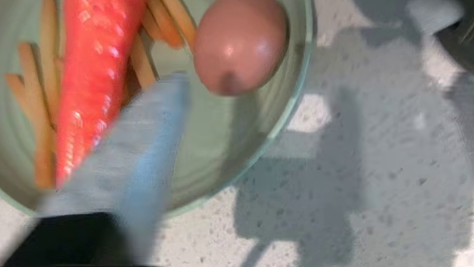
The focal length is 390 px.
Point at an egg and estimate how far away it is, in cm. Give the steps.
Pixel: (239, 51)
Edges: (195, 41), (286, 41)
Size in the image = 286 - 195 = 91 px
True size ≈ 4.4 cm
Distance from the camera = focal length × true size / size in the image = 390 × 4.4 / 91 = 18.9 cm
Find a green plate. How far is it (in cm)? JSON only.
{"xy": [236, 124], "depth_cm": 21.6}
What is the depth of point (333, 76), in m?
0.210
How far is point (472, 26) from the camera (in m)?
0.170
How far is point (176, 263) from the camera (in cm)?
19.9
